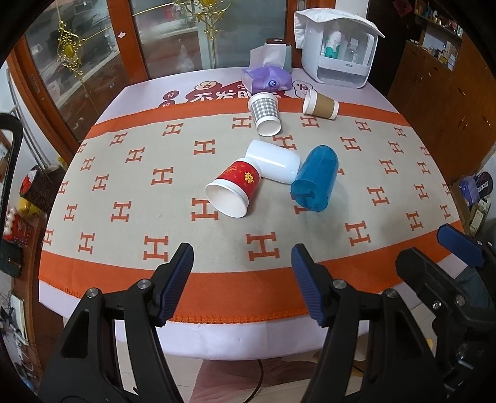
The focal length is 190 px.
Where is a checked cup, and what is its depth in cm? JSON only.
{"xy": [265, 112], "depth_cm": 39.6}
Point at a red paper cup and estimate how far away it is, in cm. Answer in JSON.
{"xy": [233, 187], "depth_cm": 28.2}
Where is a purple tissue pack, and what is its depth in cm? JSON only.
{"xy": [267, 80], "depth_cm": 52.1}
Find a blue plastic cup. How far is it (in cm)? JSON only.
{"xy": [314, 183], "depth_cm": 28.1}
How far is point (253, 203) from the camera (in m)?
0.346
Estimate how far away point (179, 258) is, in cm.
10.2
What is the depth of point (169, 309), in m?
0.073
